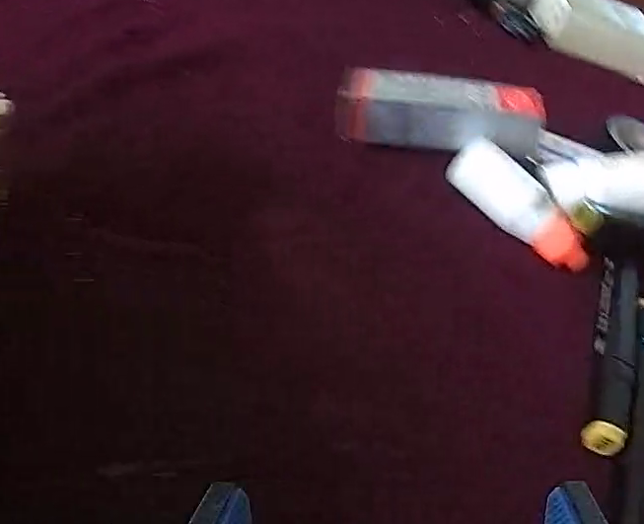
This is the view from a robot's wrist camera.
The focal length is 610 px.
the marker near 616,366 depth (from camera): 211 mm.
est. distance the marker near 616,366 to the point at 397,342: 87 mm.
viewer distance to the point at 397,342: 212 mm.
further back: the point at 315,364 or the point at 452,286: The point at 452,286.
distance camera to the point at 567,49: 439 mm.
